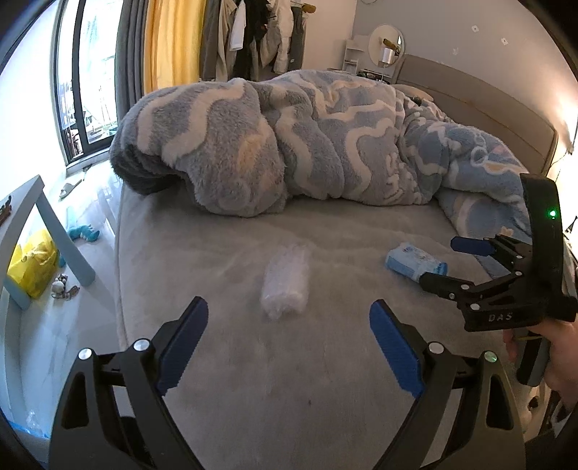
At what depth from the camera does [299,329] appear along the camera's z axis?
0.159 metres

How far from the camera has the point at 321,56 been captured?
172.0cm

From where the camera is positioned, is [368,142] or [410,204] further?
[410,204]

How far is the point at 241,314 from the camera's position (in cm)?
16.2

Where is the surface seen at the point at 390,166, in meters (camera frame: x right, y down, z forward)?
(0.150, -0.106, 0.286)

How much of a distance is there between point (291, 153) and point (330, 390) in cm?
23.0

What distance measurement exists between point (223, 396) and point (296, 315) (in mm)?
84

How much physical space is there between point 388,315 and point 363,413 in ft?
0.272

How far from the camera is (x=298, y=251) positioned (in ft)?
0.613

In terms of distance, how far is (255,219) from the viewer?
261mm

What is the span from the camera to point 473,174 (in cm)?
25.8

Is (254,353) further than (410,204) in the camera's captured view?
No

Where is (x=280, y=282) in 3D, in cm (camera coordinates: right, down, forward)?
(-0.5, 3.0, 15.6)

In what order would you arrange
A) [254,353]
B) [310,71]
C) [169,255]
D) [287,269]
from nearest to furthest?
[254,353], [287,269], [169,255], [310,71]

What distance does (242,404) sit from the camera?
4.39 inches

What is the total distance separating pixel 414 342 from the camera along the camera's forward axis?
0.236 ft

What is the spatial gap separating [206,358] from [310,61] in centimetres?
250.6

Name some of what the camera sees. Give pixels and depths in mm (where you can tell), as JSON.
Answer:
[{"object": "yellow bag", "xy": [34, 264]}, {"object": "pale blue table", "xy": [65, 238]}, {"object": "pack", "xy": [415, 261], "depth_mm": 209}, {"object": "grey bed sheet", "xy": [224, 361], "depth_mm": 132}, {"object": "bunched blue-and-white fleece blanket", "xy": [307, 141], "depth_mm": 237}, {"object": "floor", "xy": [103, 265], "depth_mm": 658}]
